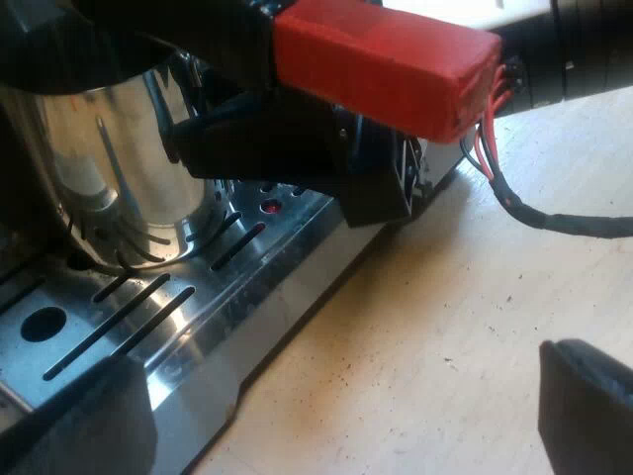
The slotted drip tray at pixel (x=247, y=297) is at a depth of 266 millimeters.
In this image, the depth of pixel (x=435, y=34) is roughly 125 millimeters.
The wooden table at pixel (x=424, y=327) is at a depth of 311 millimeters.
